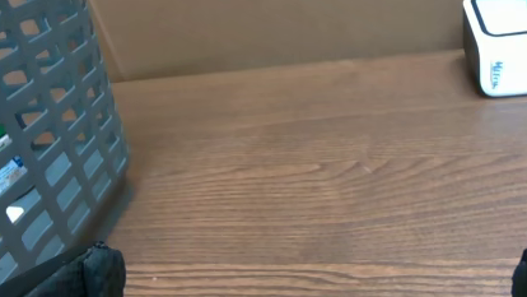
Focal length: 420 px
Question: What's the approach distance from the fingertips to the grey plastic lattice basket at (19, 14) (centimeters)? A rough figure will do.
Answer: About 19 cm

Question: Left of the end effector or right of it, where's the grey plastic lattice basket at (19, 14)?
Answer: Left

